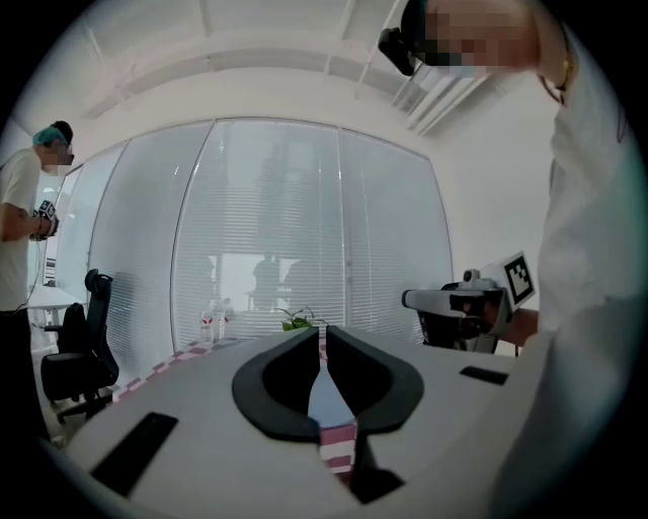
In this picture, how far from the camera is the spot at (212, 220)?
(1) 5.7 inches
(2) 31.4 inches
(3) 17.8 inches
(4) 10.1 inches
(2)

What's the depth of the spot at (386, 281) in this frame?
(1) 39.0 inches
(2) 133.3 inches
(3) 58.8 inches
(4) 88.5 inches
(1)

How far are the spot at (417, 181) and the spot at (433, 133) from each other?
(1) 23.1 inches
(2) 44.5 inches
(3) 166.3 inches
(4) 86.1 inches
(2)

Does the camera see the spot at (417, 181) from a shorter distance than the spot at (433, 133)?
(1) Yes
(2) No
(1)

Of the spot at (431, 146) and the spot at (350, 256), which lies nearer to the camera?
(1) the spot at (350, 256)
(2) the spot at (431, 146)
(1)

